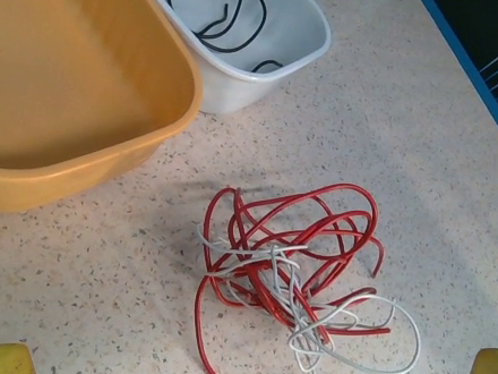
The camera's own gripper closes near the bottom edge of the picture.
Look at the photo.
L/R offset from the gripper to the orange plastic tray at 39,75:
5.7 inches to the left
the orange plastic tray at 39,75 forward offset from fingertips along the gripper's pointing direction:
9.2 inches
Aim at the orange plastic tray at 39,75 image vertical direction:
up
